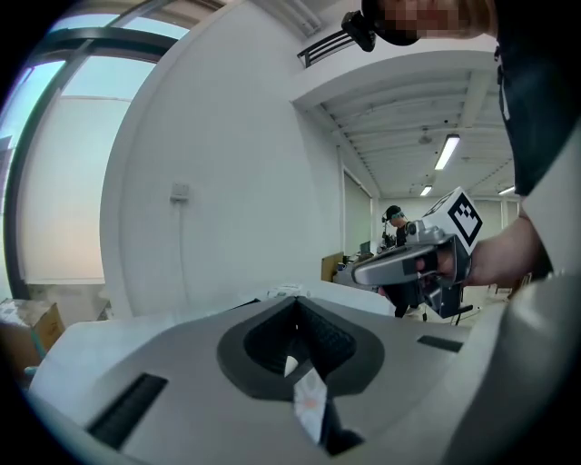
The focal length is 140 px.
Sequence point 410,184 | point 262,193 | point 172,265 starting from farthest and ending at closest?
point 410,184
point 262,193
point 172,265

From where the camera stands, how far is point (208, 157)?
635 mm

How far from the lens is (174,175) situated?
1.691 ft

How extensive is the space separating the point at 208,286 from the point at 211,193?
1.658 feet

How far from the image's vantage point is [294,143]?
1.19 metres

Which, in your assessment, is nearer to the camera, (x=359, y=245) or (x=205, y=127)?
(x=205, y=127)

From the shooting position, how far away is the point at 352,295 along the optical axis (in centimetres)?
58.5

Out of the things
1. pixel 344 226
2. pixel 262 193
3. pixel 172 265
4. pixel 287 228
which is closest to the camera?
pixel 172 265

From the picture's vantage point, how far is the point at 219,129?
656 mm

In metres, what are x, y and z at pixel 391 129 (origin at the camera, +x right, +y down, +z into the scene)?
(1.534, -1.568, 1.541)

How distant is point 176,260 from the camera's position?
1.758ft

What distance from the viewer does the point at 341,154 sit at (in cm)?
203.5

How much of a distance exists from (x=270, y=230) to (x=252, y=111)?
923 mm

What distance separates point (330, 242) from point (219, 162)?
1.53 metres

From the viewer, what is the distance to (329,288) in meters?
0.68

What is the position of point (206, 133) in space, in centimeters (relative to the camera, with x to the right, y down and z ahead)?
(-48.6, -55.8, 60.5)

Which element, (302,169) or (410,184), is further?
(410,184)

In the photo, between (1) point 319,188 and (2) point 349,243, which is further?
(2) point 349,243

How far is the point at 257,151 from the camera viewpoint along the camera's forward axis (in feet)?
2.88

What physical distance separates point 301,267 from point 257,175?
0.90 metres

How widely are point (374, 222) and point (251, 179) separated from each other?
15.094 ft

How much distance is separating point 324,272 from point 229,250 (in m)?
1.15

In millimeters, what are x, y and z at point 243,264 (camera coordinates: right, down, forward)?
(-305, 214, 825)
